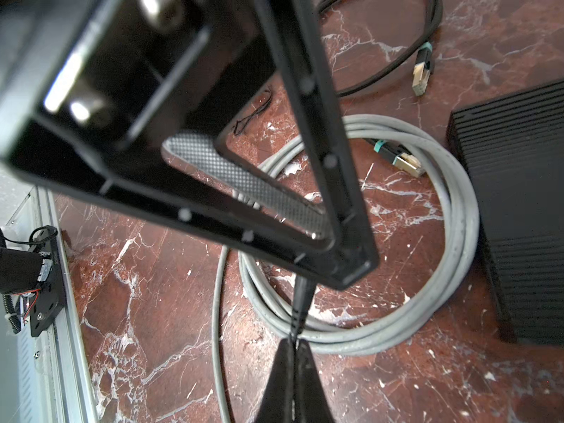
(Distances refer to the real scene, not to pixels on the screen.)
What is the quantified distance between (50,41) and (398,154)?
0.653 ft

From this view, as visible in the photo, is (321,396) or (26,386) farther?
(26,386)

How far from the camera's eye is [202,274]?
0.264 metres

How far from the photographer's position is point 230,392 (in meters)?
0.207

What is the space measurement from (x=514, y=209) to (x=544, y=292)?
4.2 centimetres

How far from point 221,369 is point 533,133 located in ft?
0.928

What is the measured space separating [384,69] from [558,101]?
0.124 m

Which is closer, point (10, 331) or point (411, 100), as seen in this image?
point (411, 100)

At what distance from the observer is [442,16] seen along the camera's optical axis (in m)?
0.222

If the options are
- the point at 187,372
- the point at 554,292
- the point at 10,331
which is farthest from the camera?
the point at 10,331

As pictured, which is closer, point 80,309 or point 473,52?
point 473,52

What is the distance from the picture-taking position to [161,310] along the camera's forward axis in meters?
0.277

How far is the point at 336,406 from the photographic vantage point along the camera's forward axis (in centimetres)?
16.6

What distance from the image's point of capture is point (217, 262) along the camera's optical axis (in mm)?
259

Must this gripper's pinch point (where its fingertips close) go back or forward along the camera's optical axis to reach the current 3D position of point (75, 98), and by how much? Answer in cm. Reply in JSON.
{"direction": "back", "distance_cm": 5.1}

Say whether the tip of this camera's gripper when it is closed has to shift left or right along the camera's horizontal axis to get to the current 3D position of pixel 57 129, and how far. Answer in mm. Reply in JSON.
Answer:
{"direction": "left", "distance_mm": 42}

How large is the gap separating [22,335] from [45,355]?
0.093 m

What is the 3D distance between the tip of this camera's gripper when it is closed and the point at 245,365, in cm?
14.0

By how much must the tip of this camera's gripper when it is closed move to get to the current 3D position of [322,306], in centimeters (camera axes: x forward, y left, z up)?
(9.8, -3.0, -2.1)

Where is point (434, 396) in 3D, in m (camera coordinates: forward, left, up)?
(0.142, -0.094, -0.107)

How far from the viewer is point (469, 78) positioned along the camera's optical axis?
19.3 cm

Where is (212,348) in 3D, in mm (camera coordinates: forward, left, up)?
(228, 65, -121)

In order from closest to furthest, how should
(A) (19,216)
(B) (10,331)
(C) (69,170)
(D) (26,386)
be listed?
(C) (69,170) < (D) (26,386) < (B) (10,331) < (A) (19,216)

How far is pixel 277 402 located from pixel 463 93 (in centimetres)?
24.1

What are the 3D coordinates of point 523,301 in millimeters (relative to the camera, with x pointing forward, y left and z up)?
(118, -125, -44)

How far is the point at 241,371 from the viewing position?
0.207 meters

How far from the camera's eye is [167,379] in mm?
242
